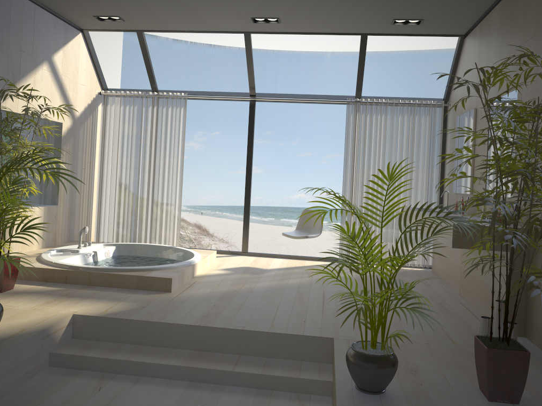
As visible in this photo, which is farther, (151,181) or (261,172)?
(261,172)

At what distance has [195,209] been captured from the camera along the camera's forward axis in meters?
16.2

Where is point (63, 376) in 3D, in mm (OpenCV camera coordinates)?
(-1286, 1078, 3004)

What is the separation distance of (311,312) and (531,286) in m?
1.90

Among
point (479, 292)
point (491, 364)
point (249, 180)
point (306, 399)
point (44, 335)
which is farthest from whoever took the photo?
point (249, 180)

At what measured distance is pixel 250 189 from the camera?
6246 millimetres

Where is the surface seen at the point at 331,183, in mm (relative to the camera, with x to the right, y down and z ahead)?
(2097, -684, 16273)

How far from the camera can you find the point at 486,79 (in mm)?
2152

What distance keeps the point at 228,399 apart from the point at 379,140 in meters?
3.97

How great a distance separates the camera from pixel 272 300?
13.4 ft

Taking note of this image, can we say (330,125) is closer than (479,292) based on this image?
No

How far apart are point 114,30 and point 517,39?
443 cm

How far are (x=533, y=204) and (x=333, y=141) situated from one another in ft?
46.0

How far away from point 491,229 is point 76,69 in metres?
5.13

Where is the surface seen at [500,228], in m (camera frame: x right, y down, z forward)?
(1.06, 0.12, 2.20)

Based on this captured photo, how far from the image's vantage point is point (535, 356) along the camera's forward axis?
304cm

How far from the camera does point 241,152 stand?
16.4 meters

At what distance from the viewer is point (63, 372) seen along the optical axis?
3.06 metres

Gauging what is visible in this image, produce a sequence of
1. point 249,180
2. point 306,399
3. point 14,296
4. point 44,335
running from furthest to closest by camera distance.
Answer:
point 249,180, point 14,296, point 44,335, point 306,399

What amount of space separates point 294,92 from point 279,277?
12.2 meters

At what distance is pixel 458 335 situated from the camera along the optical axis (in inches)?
133

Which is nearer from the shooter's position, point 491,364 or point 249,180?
point 491,364

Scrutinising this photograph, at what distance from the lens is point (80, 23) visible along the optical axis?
5.48 m
